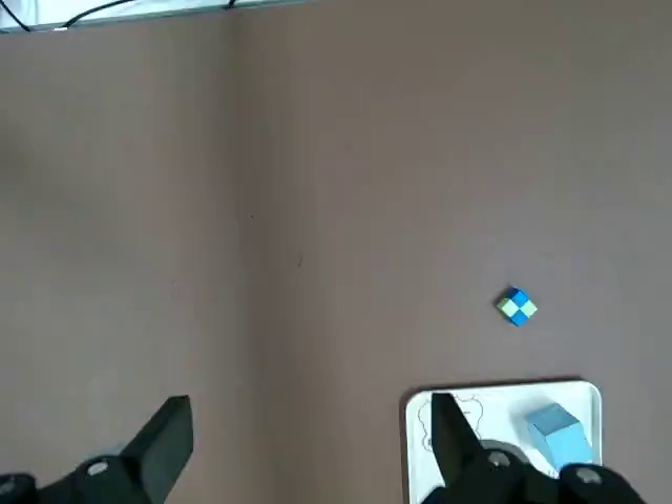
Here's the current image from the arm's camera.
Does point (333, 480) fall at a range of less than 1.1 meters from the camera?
Yep
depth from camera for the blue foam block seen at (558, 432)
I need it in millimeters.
Estimated at 579 millimeters.
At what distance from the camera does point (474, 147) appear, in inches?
Depth: 24.0 inches.
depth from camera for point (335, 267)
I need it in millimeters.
The camera is 618 millimeters from point (335, 267).
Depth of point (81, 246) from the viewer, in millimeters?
609 millimeters or so.
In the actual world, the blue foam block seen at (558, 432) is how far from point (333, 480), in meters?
~0.344 meters
